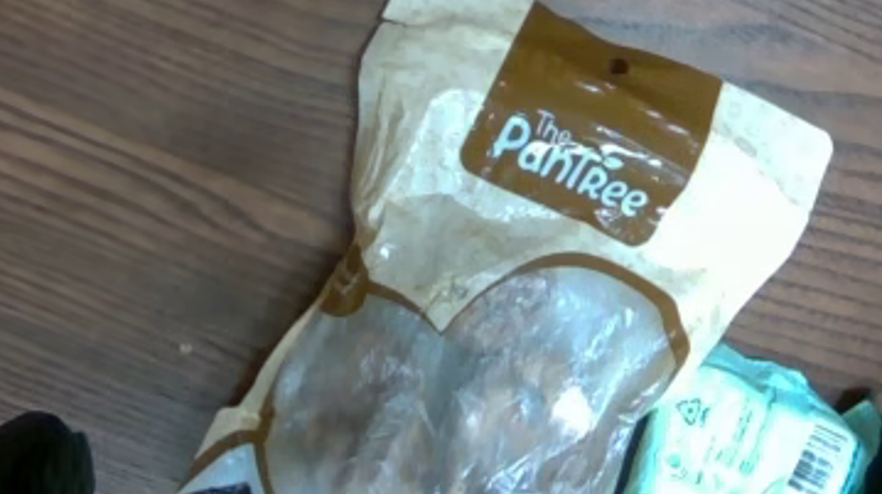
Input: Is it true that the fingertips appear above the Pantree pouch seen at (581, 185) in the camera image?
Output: no
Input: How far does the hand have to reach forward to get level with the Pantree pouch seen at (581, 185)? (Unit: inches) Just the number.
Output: 6.1
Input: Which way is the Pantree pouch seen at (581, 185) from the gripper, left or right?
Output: right
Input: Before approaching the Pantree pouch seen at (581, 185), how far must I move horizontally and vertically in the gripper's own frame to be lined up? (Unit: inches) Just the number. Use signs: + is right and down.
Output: 1.4, 1.6
